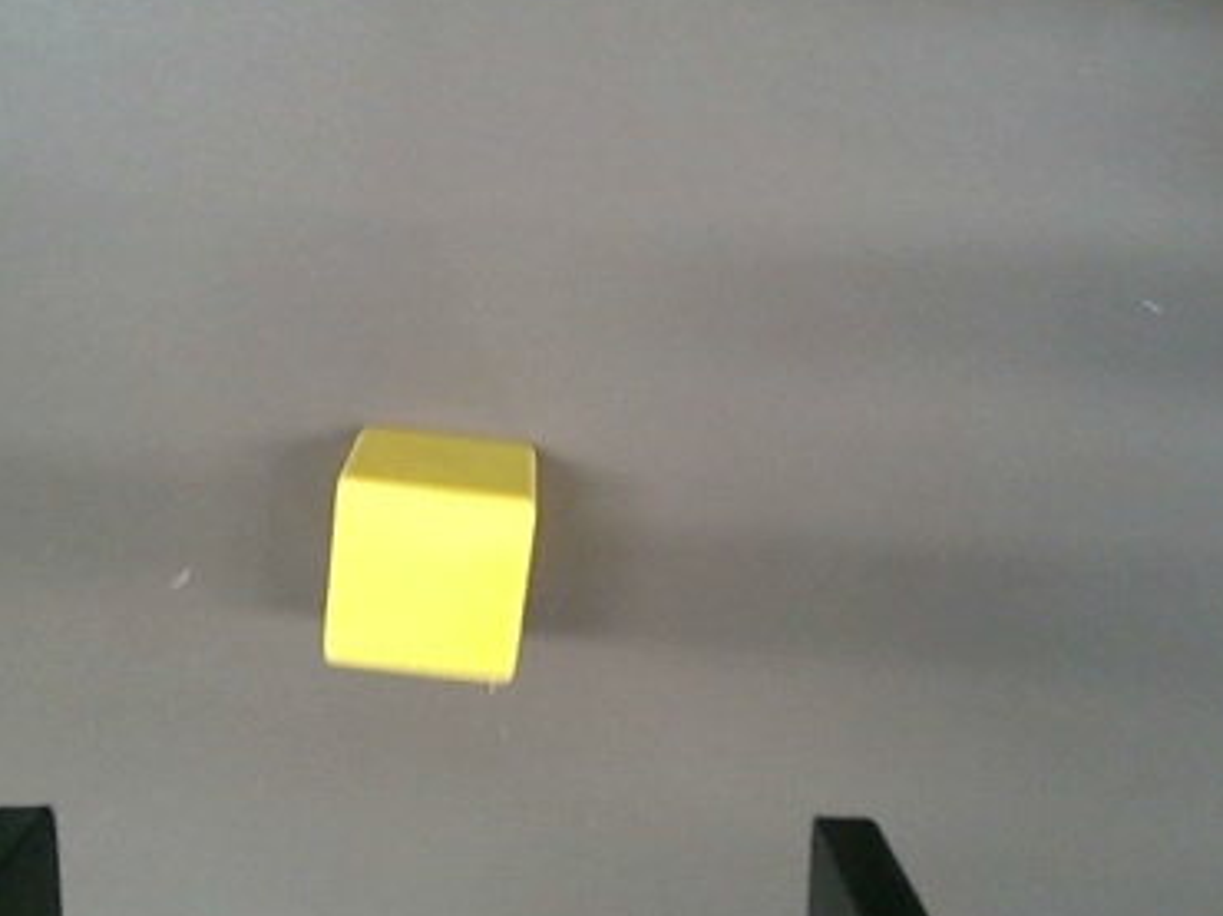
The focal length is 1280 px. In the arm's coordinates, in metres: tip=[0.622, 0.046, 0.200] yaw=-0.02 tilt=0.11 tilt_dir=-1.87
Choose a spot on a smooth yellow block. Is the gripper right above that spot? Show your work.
Smooth yellow block: at (437, 510)
Where the gripper would land: (504, 453)
Gap right in the picture ~ -0.016 m
Gap up in the picture ~ -0.007 m
Picture right, in the arm's axes = (cos(yaw), sin(yaw)) = (cos(-0.02), sin(-0.02)) = (1.000, -0.020)
Picture up, in the arm's axes = (-sin(yaw), cos(yaw)) = (0.020, 1.000)
Move = gap right * picture right + gap up * picture up = -0.016 * (1.000, -0.020) + (-0.007) * (0.020, 1.000) = (-0.016, -0.007) m
Goal = tip + move = (0.622, 0.046) + (-0.016, -0.007) = (0.606, 0.039) m
Distance to move = sqrt((-0.016)**2 + (-0.007)**2) = 0.017 m
Lined up (within 0.02 m)? 0.017 < 0.02, so yes
